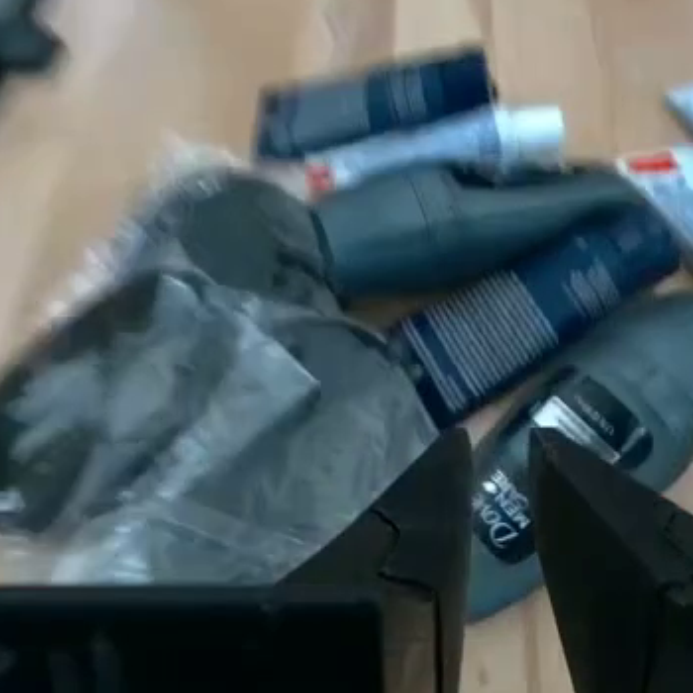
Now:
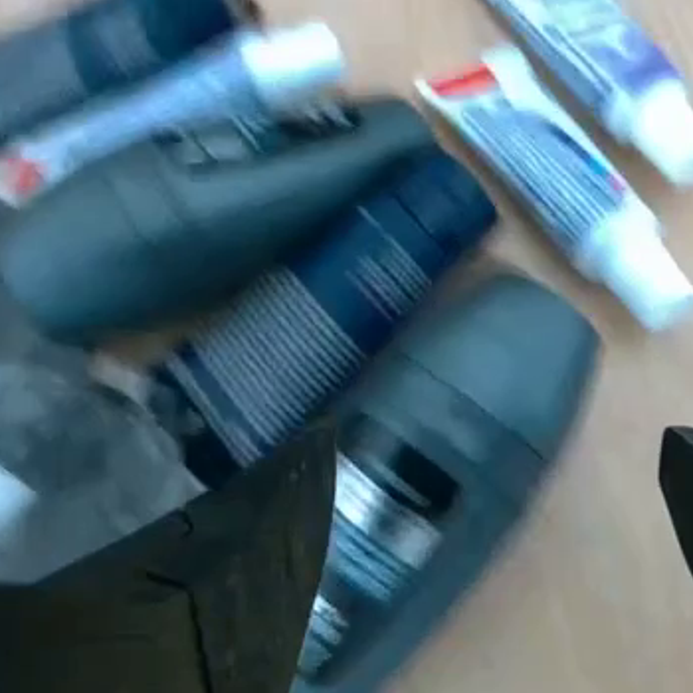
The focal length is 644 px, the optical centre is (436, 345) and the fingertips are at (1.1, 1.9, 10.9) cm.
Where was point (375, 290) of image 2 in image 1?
[578, 294]
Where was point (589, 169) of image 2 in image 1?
out of view
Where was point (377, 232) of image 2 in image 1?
[586, 254]
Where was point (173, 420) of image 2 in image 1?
[403, 367]
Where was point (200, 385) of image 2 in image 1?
[427, 344]
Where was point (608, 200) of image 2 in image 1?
out of view
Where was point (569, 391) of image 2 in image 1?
out of view
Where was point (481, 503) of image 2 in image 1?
[660, 442]
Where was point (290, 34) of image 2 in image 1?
[531, 111]
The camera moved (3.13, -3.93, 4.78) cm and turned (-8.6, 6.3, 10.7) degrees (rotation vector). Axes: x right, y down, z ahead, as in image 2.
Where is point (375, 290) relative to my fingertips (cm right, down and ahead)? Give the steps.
Same point in image 1: (578, 294)
Lens distortion: small
Corrected for the turn = (578, 294) rotated by (8.6, -6.3, -10.7) degrees = (487, 178)
Disparity in x = 487 - 375 = 112 px
Pixels from centre = 487 - 436 = 51 px
Depth = (focal length * move right - pixels from centre * move ahead) / disparity = (644 * 3.13 - 51 * 4.78) / 112 = (2015.72 - 243.78) / 112 = 1771.94 / 112 = 15.8 cm
Right of the camera = (x - centre x) * depth / focal length = (375 - 436) * 15.8 / 644 = -1.5 cm
Down from the camera = (y - centre y) * depth / focal length = (290 - 345) * 15.8 / 644 = -1.3 cm
Offset = (right, down, depth) - fingertips = (-1.5, -1.3, 15.8) - (1.1, 1.9, 10.9) = (-2.6, -3.2, 4.9) cm
Between the fingers? no
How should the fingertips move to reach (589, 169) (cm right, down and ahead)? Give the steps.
Same point in image 1: out of view, so can't triangulate
Estimated depth: about 16.9 cm
Right of the camera = (x - centre x) * depth / focal length = (589 - 436) * 16.9 / 644 = 4.0 cm
Down from the camera = (y - centre y) * depth / focal length = (169 - 345) * 16.9 / 644 = -4.6 cm
Offset = (right, down, depth) - fingertips = (4.0, -4.6, 16.9) - (1.1, 1.9, 10.9) = (2.9, -6.5, 6.0) cm
Between the fingers? no
